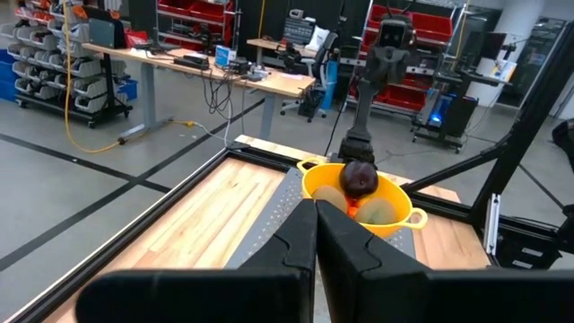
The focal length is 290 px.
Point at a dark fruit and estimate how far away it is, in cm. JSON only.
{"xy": [357, 176], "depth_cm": 42.6}
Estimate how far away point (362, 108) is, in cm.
78.5
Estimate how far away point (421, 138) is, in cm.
403.4
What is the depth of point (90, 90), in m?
2.627
